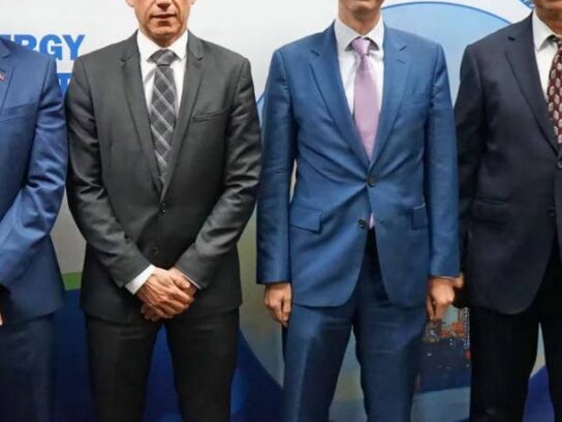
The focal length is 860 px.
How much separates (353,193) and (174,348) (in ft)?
2.27

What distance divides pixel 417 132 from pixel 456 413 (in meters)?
1.29

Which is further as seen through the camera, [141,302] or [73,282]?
[73,282]

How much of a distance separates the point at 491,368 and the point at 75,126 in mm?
1441

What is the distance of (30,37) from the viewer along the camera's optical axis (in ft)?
9.00

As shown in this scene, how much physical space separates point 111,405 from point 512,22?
6.55 feet

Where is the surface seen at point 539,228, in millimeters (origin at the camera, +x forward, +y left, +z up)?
(2590, -748, -47)

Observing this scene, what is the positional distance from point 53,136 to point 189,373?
31.2 inches

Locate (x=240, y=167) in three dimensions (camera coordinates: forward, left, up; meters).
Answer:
(2.47, 0.12, 0.13)

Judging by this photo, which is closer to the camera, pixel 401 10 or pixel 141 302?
pixel 141 302

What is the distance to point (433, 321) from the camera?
106 inches

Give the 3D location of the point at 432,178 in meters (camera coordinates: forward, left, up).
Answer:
(2.54, -0.44, 0.10)

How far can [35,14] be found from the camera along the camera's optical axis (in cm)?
274

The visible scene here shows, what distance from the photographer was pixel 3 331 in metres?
2.33

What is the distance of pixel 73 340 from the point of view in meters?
2.92

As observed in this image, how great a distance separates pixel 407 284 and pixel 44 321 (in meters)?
1.04

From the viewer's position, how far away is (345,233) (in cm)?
249

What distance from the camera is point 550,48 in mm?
2644

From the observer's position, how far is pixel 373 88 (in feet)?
8.31

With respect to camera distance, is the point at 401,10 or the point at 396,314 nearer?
the point at 396,314

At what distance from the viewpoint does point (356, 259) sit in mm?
2498
